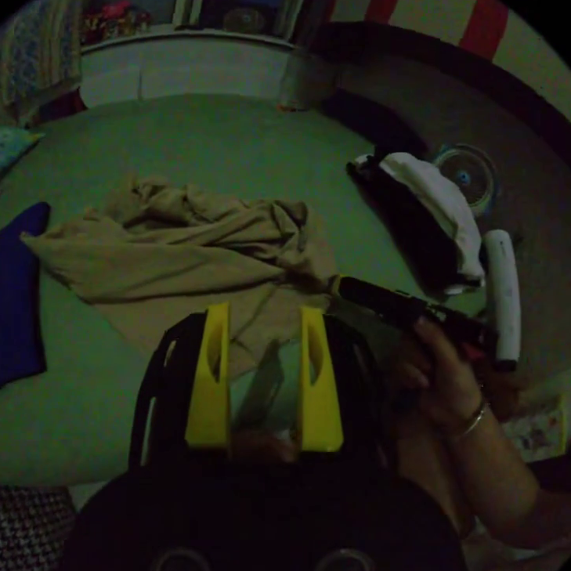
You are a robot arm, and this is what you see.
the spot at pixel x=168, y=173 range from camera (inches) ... 17.6
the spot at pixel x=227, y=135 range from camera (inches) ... 25.5
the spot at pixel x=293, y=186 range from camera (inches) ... 21.1
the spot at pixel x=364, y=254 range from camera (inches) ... 17.9
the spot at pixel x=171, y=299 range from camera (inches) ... 11.8
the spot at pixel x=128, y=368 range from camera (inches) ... 9.0
